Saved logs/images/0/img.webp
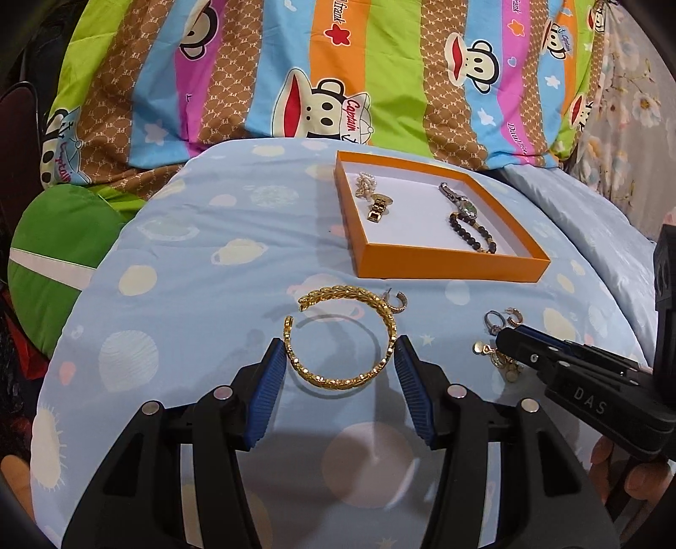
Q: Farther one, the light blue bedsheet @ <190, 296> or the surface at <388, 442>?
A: the light blue bedsheet @ <190, 296>
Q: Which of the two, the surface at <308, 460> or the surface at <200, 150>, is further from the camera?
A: the surface at <200, 150>
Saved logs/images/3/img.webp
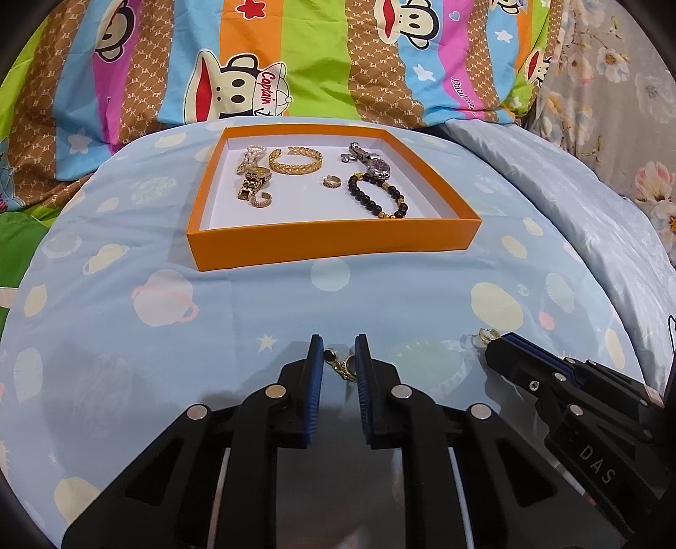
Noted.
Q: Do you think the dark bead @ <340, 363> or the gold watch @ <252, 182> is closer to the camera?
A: the dark bead
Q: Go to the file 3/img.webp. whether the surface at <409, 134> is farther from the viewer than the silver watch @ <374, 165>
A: yes
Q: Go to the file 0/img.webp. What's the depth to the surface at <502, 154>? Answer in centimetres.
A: 50.8 cm
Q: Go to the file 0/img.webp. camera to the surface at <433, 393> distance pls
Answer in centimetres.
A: 7.4 cm
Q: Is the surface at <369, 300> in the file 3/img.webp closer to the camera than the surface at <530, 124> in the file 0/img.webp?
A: yes
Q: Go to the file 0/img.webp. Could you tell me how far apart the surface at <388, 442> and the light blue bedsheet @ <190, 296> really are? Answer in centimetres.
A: 15.3 cm
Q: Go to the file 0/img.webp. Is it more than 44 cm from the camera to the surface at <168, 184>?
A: no
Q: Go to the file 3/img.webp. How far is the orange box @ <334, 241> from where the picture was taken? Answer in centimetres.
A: 15.8 cm
